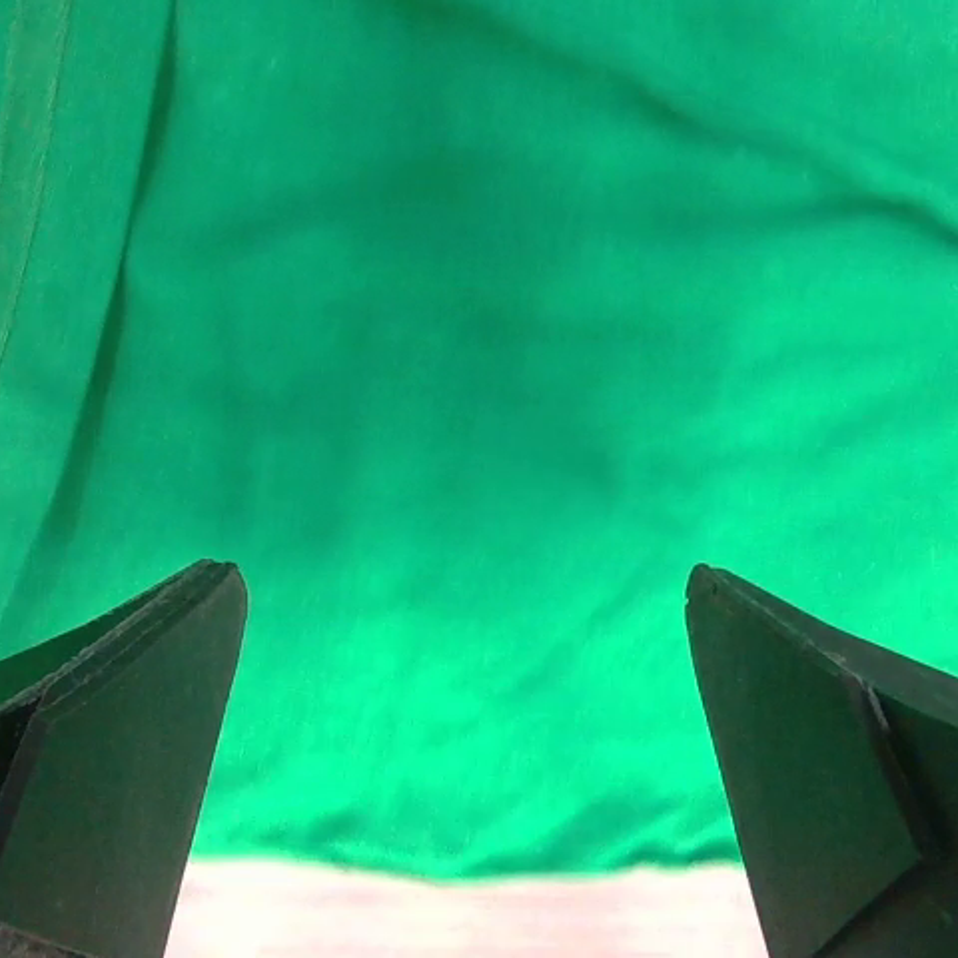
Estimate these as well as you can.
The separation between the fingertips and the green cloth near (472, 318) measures 1.9 inches.
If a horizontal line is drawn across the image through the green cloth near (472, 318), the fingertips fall below it.
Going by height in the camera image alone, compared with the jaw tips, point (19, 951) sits lower.
